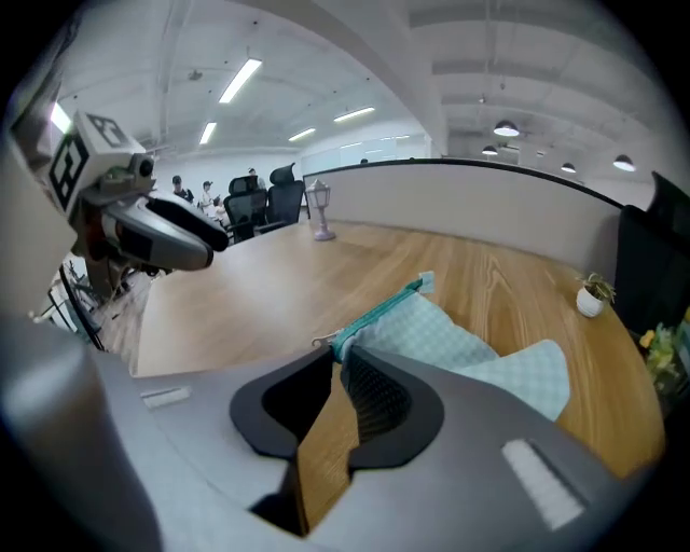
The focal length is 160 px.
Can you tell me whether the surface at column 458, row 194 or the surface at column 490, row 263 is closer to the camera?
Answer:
surface at column 490, row 263
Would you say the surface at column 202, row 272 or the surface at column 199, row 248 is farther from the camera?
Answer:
surface at column 202, row 272
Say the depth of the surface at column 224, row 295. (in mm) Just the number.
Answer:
295
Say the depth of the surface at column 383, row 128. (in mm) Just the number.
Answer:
4077
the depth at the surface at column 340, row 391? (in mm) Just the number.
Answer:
138
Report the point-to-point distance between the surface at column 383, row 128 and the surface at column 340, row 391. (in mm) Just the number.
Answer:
6101
